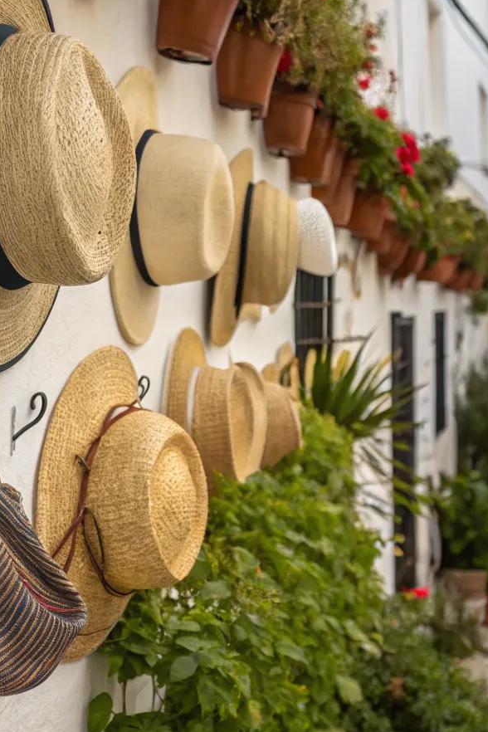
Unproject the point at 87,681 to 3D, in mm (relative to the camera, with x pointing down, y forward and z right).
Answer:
(680, 2286, -336)

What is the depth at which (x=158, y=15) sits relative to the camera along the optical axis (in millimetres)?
2583

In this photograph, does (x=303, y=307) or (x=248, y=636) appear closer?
(x=248, y=636)

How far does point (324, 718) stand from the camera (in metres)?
3.18

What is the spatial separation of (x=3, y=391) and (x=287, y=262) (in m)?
1.60

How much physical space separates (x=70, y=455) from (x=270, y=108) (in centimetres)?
193

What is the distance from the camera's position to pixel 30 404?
1.99 metres

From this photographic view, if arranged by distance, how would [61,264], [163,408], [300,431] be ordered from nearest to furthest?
1. [61,264]
2. [163,408]
3. [300,431]

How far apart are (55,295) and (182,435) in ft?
1.48

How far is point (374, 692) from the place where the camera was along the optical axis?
393 centimetres

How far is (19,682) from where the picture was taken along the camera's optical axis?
62.4 inches

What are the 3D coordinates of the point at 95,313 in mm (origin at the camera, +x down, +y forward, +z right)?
(-115, 2327, -323)

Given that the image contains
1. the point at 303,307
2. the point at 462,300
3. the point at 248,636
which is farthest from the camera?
the point at 462,300

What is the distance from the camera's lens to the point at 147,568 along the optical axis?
209 centimetres

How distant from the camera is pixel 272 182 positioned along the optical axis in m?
3.98

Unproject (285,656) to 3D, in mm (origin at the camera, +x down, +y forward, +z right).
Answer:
(721, 2618, 104)

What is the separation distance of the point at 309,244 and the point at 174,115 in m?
1.04

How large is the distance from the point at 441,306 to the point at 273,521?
6.87 metres

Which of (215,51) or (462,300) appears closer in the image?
(215,51)

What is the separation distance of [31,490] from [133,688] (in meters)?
0.81

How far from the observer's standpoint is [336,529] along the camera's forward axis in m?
3.51

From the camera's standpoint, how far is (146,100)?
255 cm

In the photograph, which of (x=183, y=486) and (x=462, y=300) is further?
(x=462, y=300)
